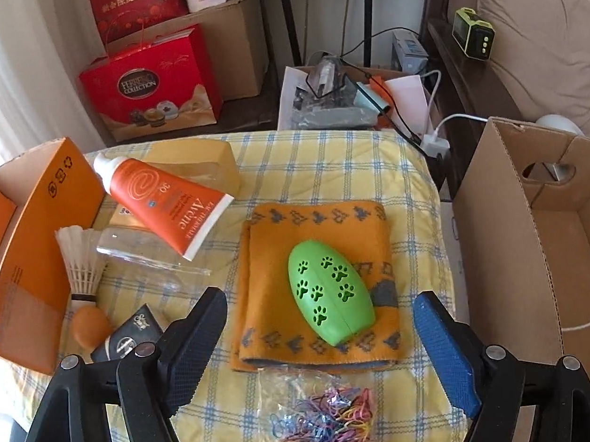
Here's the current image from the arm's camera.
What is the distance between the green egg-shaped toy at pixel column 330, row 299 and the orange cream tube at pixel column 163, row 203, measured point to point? 0.123 m
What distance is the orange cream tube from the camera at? 0.169 m
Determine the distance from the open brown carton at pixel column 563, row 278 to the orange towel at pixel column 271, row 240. 0.371 m
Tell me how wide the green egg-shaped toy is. 0.044 m
